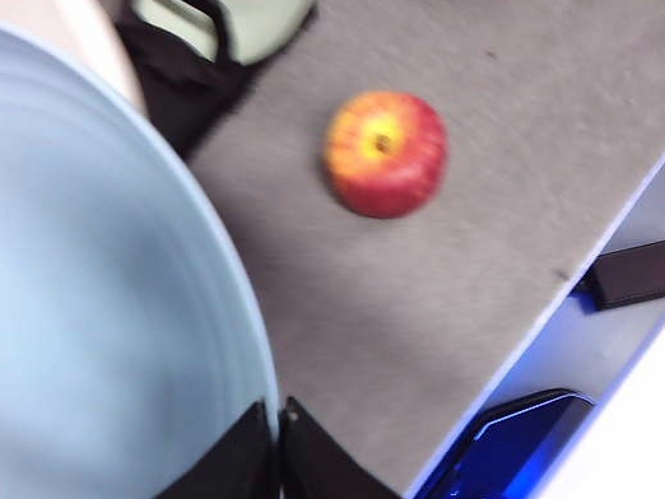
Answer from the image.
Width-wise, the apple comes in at 6.9 centimeters.
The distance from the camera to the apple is 32.6 centimeters.
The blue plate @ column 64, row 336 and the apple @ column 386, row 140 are 22.0 centimeters apart.
